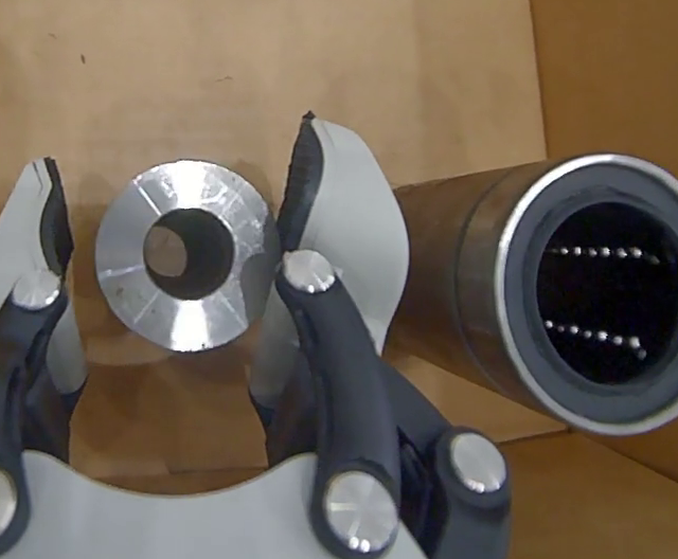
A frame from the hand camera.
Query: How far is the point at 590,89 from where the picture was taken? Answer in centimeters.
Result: 16.9 centimeters.
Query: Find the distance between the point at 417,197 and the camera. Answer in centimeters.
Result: 14.1 centimeters.
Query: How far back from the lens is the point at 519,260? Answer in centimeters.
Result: 10.2 centimeters.
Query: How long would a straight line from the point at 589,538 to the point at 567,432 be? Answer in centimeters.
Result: 6.0 centimeters.
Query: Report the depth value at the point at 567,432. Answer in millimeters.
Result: 198 millimeters.
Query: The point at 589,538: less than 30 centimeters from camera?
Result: Yes.
